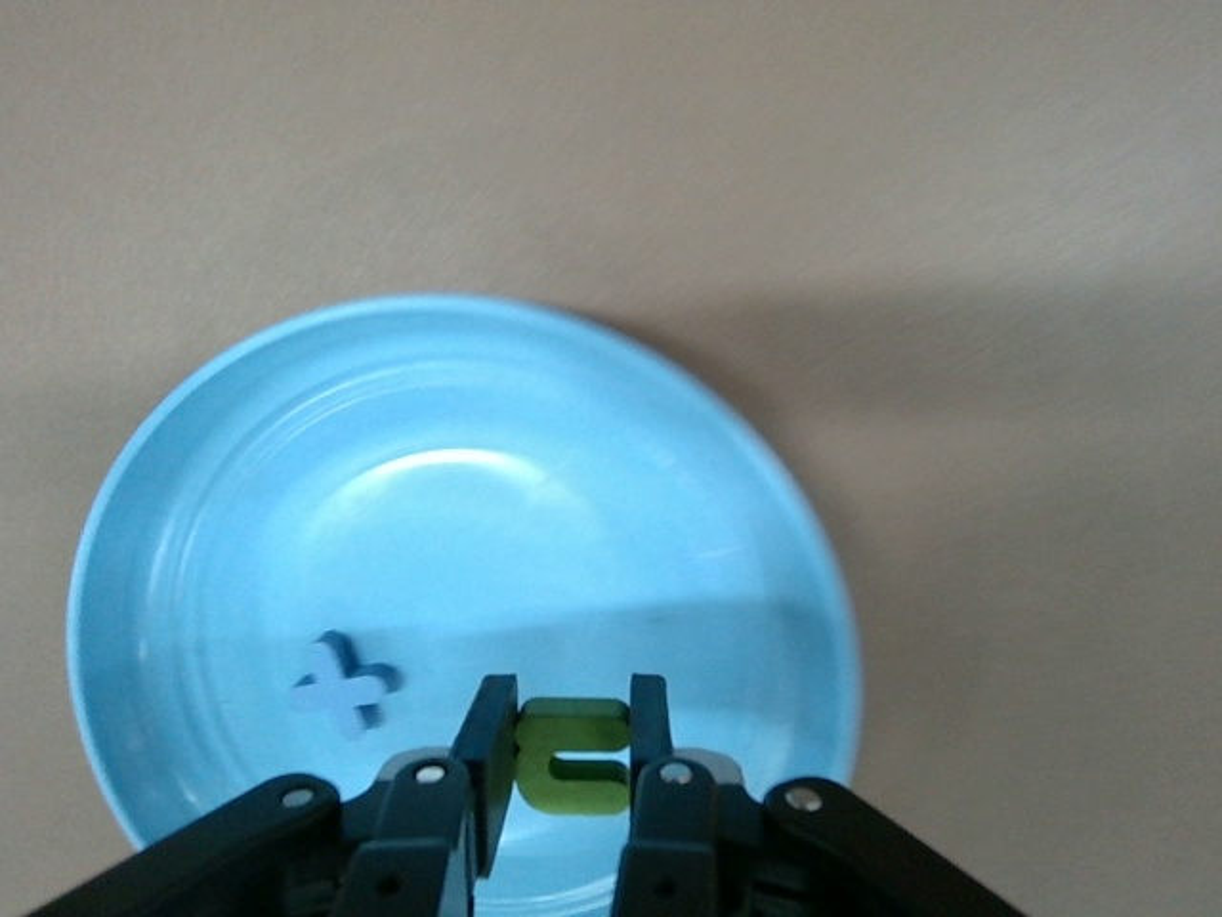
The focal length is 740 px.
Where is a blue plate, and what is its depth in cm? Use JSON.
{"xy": [472, 486], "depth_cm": 19.6}
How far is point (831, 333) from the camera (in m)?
0.187
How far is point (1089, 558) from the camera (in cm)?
19.4
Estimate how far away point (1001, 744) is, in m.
0.205
